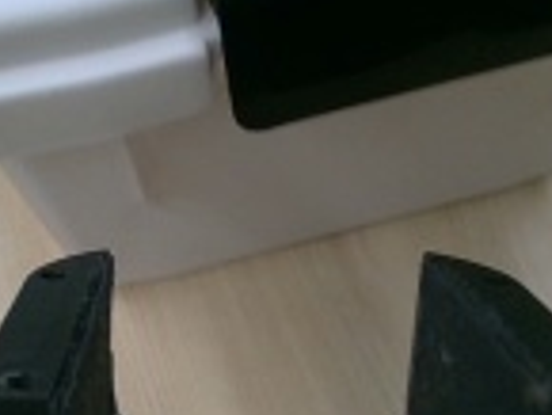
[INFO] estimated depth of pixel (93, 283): 3.7in
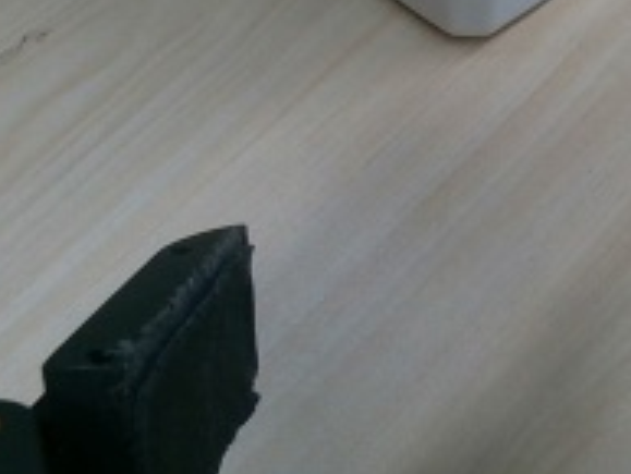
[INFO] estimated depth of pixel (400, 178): 7.0in
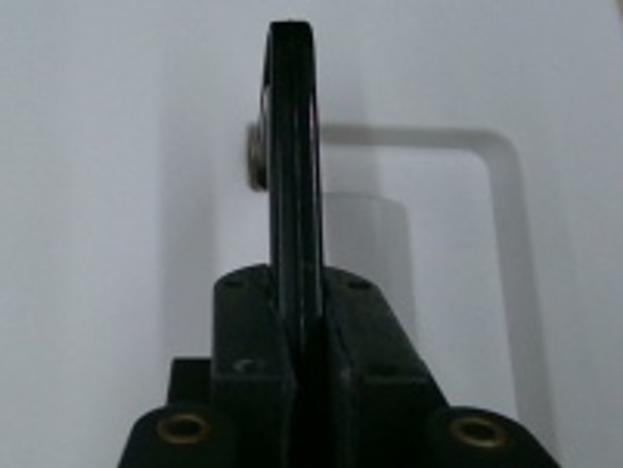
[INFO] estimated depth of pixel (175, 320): 4.8in
